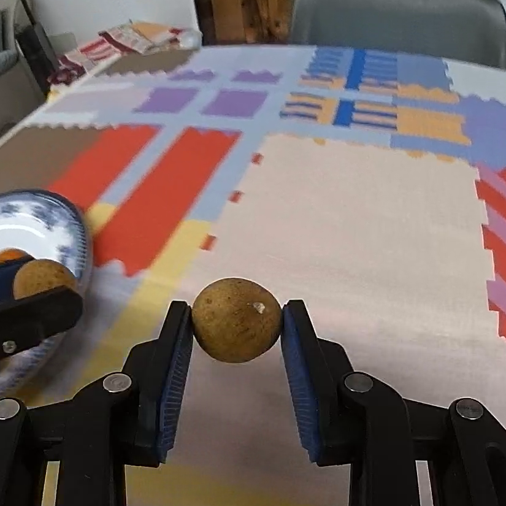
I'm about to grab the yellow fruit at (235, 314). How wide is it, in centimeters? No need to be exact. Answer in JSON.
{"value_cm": 3}
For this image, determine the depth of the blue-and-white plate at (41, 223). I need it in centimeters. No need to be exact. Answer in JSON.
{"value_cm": 28}
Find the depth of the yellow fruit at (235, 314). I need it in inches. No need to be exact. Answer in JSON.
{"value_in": 4}
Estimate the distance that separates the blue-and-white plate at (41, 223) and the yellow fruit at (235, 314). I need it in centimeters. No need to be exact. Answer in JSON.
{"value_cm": 24}
